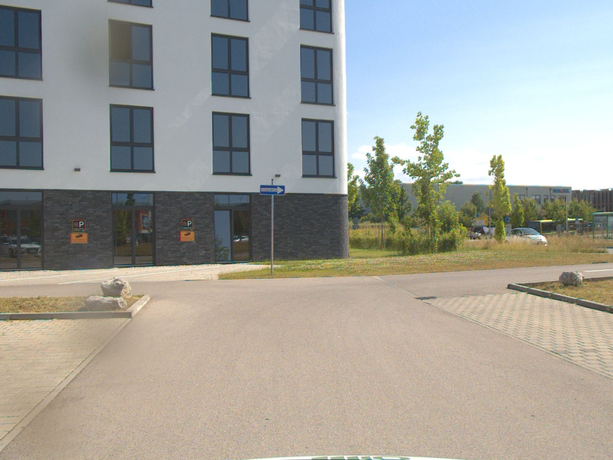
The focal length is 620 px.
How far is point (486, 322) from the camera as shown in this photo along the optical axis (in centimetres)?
1034

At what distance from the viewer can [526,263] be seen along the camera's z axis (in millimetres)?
21302

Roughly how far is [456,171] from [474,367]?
84.1ft

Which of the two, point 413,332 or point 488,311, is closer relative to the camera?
point 413,332

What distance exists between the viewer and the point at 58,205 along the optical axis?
2367 cm

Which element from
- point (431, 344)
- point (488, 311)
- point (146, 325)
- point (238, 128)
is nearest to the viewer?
point (431, 344)

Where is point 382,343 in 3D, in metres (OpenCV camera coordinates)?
(1.04, 1.47, 8.41)

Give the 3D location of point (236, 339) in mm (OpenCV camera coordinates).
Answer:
(-964, 1453, 8645)

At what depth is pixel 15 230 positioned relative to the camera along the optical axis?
75.8ft

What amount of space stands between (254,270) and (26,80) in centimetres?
1074

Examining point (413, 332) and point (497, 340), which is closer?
point (497, 340)

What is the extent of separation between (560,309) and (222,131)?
60.0 ft

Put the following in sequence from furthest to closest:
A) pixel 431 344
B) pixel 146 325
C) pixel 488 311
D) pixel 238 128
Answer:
1. pixel 238 128
2. pixel 488 311
3. pixel 146 325
4. pixel 431 344

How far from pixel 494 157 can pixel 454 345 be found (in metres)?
35.3

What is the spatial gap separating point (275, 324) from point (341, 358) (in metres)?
2.95

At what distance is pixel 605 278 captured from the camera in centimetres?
1570

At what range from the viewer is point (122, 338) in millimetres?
8861

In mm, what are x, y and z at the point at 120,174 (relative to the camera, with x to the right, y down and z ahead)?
(-7322, -2061, 24616)

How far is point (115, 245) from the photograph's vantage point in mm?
24767

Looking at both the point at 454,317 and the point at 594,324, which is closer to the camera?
the point at 594,324

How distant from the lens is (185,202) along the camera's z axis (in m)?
25.7

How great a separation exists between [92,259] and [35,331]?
15.3 m

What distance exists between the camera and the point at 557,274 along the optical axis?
1793 centimetres
